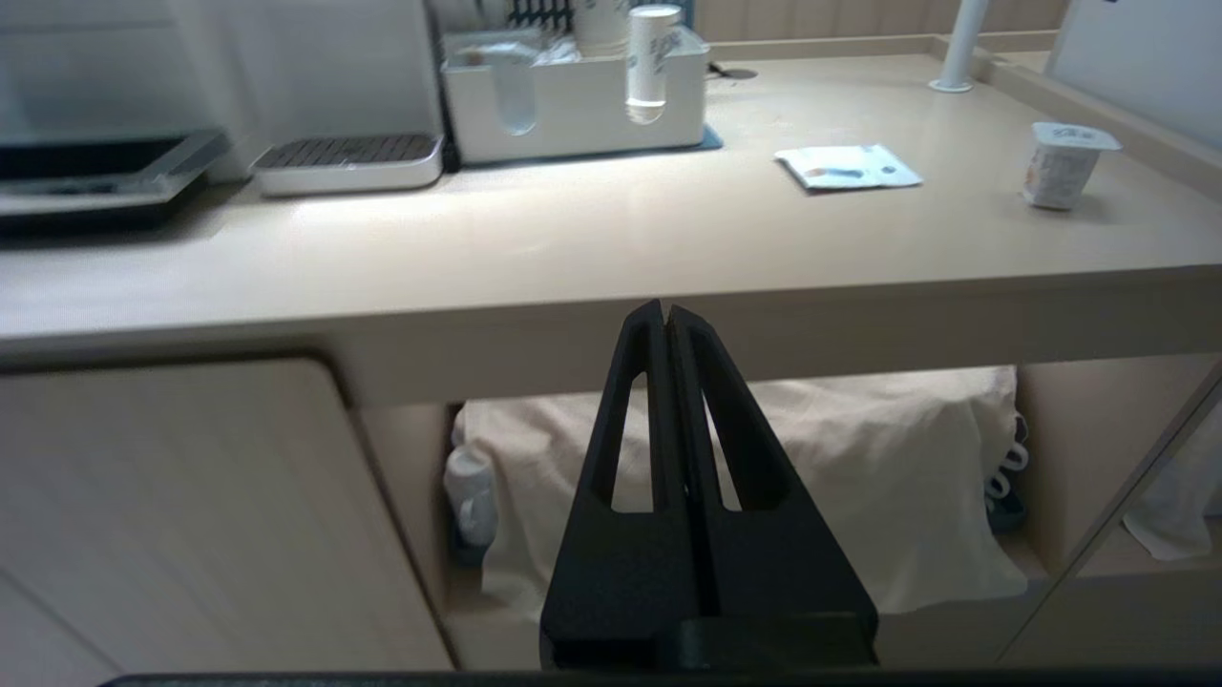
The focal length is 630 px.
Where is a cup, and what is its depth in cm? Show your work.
Position in the image: (1061, 164)
Endpoints: (1066, 211), (1079, 125)
Span in the image = sqrt((1079 - 1066)**2 + (211 - 125)**2) = 87 px
True span ~ 7.7 cm
Depth = focal length * true span / span in the image = 630 * 7.7 / 87 = 55.8 cm
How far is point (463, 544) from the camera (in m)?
0.84
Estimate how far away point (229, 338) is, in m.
0.48
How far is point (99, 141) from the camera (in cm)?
63.0
